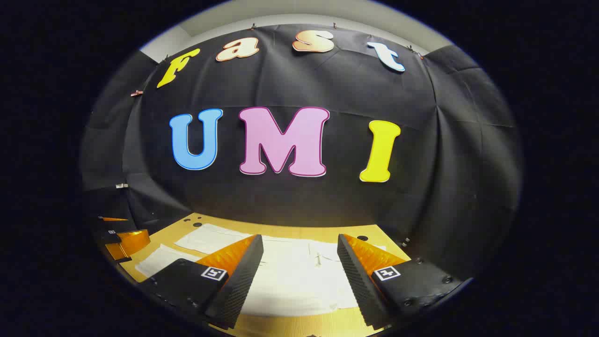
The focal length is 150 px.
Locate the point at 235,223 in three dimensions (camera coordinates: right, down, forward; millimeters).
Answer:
(-332, 300, 677)

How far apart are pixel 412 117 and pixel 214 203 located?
108.8 cm

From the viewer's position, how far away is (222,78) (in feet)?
1.501

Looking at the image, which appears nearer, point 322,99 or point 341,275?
point 341,275

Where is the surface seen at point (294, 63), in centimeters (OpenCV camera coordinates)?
(-2.3, -50.7, 46.7)

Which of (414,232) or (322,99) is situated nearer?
(322,99)

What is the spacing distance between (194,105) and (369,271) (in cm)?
77.0

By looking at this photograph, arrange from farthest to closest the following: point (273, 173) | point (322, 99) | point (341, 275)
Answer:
1. point (273, 173)
2. point (322, 99)
3. point (341, 275)

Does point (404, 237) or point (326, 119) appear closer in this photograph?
point (326, 119)

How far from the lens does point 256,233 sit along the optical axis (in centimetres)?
61.3

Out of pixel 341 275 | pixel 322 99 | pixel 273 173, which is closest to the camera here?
pixel 341 275

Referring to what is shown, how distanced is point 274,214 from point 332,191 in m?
0.295

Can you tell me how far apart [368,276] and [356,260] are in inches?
0.92

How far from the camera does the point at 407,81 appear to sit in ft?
1.544

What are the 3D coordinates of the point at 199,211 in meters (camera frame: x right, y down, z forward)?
(-0.560, 0.249, 0.672)

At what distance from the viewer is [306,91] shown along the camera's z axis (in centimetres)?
50.2

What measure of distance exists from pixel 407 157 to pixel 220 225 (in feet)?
3.227

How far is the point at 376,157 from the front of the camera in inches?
22.86

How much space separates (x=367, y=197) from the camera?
650 millimetres

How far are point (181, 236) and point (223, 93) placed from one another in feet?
2.363

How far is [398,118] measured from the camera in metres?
0.526

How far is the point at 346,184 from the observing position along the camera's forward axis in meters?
0.625

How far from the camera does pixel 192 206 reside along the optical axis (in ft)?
2.135
